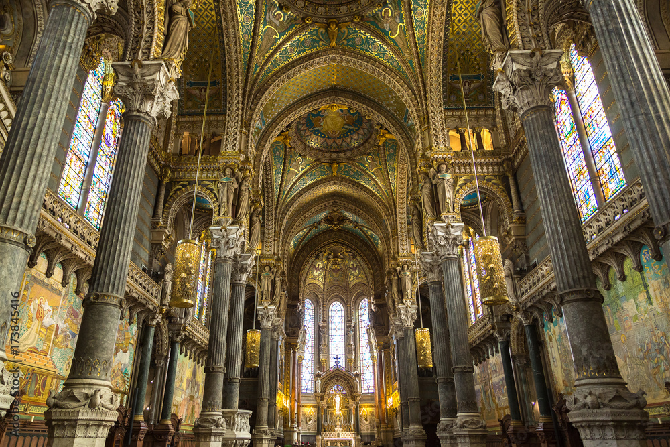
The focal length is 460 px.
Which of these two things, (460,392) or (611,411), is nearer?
(611,411)

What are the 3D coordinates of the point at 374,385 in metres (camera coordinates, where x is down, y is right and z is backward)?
(12.43, 3.06, -35.19)

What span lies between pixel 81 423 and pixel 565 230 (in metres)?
7.38

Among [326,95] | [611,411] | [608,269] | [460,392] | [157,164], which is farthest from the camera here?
[326,95]

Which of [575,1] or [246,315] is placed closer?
[575,1]

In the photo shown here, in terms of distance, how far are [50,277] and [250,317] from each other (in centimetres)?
2089

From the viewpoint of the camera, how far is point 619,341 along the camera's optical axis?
10.1m

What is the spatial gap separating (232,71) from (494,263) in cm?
1089

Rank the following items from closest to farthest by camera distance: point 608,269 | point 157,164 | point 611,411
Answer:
point 611,411 < point 608,269 < point 157,164

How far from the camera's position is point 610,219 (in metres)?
9.98

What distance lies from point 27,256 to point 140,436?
1029cm

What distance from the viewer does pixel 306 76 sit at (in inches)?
737

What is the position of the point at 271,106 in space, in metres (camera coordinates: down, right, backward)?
(-4.73, -2.60, -18.62)

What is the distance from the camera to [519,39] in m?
8.70

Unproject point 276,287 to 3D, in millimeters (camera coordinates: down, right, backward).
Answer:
(3451, -3146, -24625)

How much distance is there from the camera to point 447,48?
1540 centimetres

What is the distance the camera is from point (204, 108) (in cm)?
1680

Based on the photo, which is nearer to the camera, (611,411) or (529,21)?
(611,411)

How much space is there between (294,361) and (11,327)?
28938 mm

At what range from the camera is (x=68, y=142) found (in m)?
11.1

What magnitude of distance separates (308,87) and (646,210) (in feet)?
45.5

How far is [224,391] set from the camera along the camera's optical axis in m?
14.4

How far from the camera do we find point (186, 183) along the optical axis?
1627 cm
